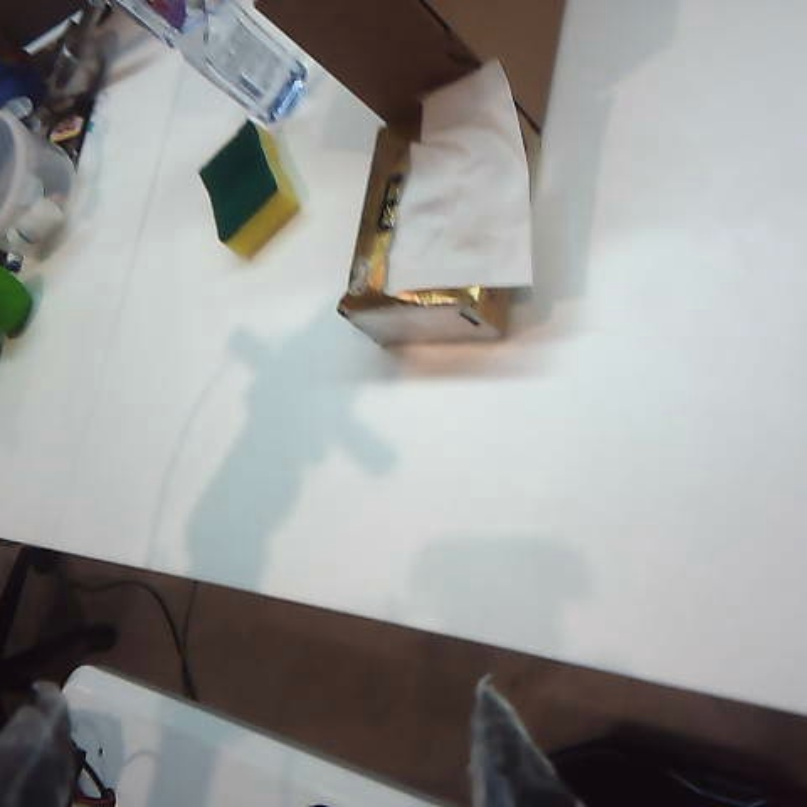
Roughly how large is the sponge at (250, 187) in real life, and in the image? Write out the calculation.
True size ≈ 7.5 cm
Edge pixels: (215, 221), (278, 161)
Apparent size = √((278 − 215)² + (221 − 161)²) = 87 px
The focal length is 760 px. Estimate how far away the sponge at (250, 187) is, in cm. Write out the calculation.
Distance = focal length × true size ÷ apparent size = 760 × 7.5 ÷ 87 = 65.5 cm
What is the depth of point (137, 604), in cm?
186.6
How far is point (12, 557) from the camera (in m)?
2.202
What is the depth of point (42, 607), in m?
2.127
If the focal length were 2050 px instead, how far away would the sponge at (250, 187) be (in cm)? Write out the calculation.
Distance = focal length × true size ÷ apparent size = 2050 × 7.5 ÷ 87 = 176.7 cm
